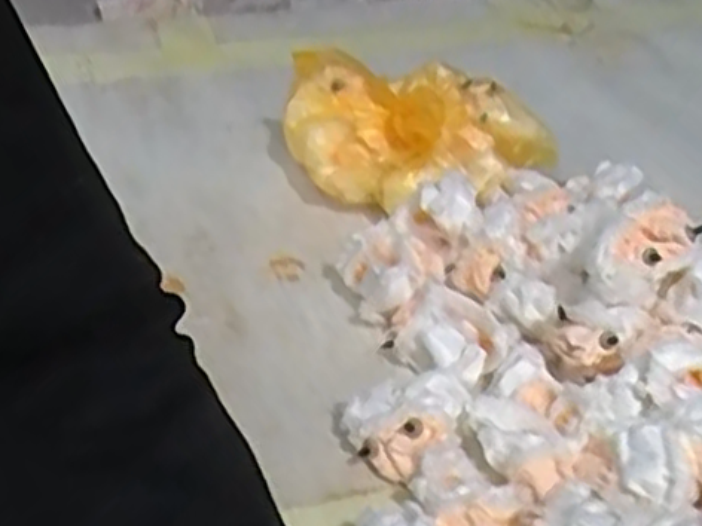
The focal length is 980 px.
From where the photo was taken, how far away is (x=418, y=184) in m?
0.556

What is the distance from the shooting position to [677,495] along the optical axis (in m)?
0.377

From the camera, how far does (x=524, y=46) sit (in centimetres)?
80.8

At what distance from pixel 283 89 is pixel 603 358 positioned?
355 millimetres

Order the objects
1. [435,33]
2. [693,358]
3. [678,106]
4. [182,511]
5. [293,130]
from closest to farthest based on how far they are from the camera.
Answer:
[182,511] → [693,358] → [293,130] → [678,106] → [435,33]

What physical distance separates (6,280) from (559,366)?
0.255 metres

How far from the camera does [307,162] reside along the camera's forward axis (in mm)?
593

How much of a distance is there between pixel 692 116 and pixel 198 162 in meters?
0.366

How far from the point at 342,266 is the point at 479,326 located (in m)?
0.088

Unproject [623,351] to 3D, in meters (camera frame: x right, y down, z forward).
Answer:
(0.126, 0.041, 0.450)

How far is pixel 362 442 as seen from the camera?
440mm

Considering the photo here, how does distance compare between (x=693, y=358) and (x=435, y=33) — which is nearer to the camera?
(x=693, y=358)

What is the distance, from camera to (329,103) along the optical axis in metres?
0.592

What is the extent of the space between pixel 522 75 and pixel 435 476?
46.6 cm

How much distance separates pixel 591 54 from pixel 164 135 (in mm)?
343

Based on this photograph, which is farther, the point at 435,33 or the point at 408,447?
the point at 435,33

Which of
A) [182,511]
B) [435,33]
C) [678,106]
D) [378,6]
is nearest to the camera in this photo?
[182,511]

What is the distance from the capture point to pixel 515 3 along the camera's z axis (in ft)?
2.835

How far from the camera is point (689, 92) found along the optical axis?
29.00 inches

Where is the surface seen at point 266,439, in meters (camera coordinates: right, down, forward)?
(-0.039, 0.081, 0.452)

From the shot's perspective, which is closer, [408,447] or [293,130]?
[408,447]

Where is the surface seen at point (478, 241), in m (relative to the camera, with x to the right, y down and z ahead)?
(0.069, -0.012, 0.532)

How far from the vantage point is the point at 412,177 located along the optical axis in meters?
0.568
